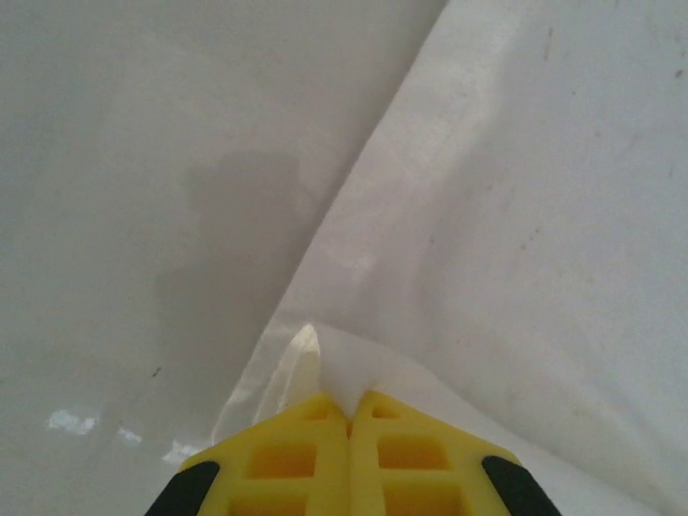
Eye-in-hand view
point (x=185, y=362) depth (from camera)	12.1 centimetres
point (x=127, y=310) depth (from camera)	11.5 centimetres
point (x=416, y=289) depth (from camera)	13.2 centimetres
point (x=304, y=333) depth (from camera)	12.4 centimetres
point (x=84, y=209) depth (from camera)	10.9 centimetres
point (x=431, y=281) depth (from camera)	13.3 centimetres
